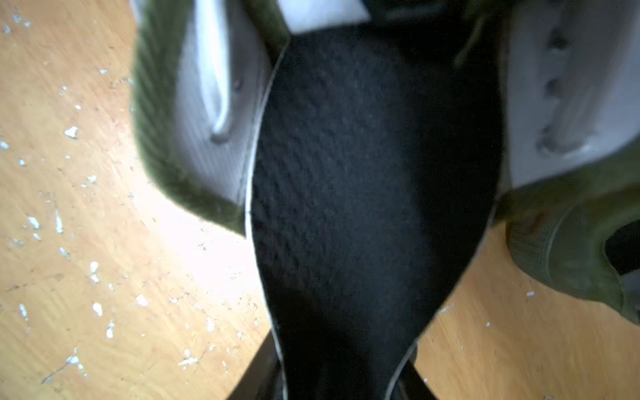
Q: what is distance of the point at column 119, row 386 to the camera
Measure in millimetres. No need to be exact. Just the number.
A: 169
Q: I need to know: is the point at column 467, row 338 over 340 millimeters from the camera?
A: no
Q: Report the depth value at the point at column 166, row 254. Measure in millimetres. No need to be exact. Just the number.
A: 160
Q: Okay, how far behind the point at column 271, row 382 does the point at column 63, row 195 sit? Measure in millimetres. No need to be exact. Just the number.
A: 82
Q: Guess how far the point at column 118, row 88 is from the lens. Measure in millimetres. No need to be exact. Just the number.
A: 142
